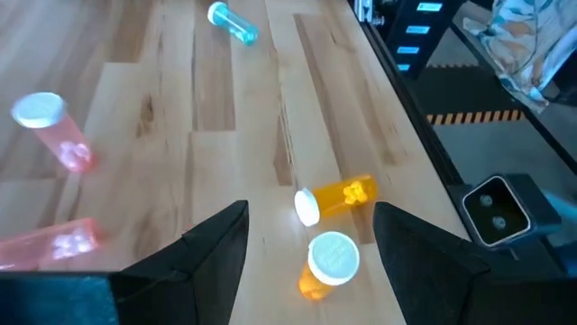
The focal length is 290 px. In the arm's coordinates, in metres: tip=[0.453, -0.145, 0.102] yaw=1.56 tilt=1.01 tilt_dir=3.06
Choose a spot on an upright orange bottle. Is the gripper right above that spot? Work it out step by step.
Upright orange bottle: at (333, 262)
Spot straight below the gripper: (287, 294)
Gap right in the image ≈ 0.018 m
Gap up in the image ≈ 0.001 m
Image right, in the arm's axes = (cos(yaw), sin(yaw)) = (cos(1.56), sin(1.56)) = (0.011, 1.000)
Image up, in the arm's axes = (-sin(yaw), cos(yaw)) = (-1.000, 0.011)
Move = gap right × image right + gap up × image up = 0.018 × (0.011, 1.000) + 0.001 × (-1.000, 0.011) = (-0.001, 0.018) m
Target = tip + move = (0.453, -0.145) + (-0.001, 0.018) = (0.452, -0.127) m
Length of the move = √((-0.001)² + 0.018²) = 0.018 m
Lined up (within 0.02 m)? 0.018 < 0.02, so yes
